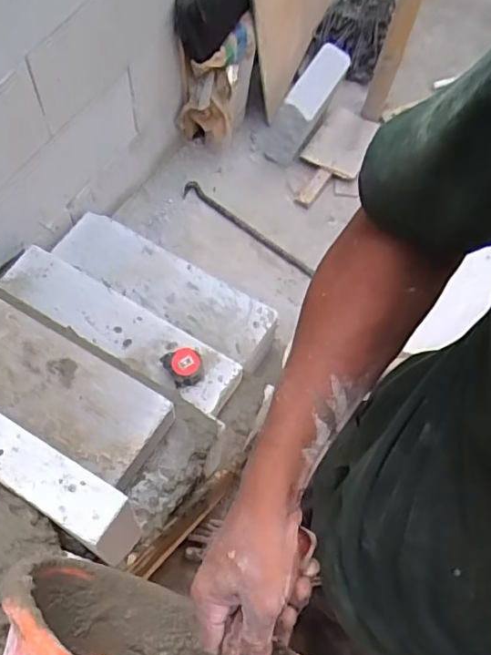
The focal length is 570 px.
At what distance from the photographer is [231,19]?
1741 millimetres

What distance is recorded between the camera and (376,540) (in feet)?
1.432

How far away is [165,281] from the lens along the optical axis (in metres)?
1.541

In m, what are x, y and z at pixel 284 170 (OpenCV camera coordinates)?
(0.107, -0.467, 1.909)

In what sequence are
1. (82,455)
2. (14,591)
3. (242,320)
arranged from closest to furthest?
(14,591) → (82,455) → (242,320)

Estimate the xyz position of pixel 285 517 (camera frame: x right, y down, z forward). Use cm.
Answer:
(2.7, 13.7, 38.6)

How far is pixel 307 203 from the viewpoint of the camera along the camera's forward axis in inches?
74.15

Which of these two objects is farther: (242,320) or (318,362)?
(242,320)

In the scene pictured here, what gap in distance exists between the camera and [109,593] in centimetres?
47.3

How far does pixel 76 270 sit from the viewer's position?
146.6 centimetres

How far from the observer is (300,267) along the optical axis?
71.41 inches

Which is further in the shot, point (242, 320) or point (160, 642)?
point (242, 320)

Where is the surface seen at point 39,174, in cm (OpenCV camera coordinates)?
(-54.4, -38.1, 150.6)

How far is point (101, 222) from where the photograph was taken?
160.7cm

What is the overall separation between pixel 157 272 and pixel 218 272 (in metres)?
0.264

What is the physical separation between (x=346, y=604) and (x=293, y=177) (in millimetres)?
1566

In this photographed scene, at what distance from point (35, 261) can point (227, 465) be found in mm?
706

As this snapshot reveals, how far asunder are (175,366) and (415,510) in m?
0.869

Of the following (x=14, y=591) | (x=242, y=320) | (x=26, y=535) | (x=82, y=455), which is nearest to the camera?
(x=14, y=591)

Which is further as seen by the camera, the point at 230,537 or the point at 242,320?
the point at 242,320

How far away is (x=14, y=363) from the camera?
3.187 ft

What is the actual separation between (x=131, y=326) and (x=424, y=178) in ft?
3.454

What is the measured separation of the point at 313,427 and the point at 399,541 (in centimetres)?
10.6
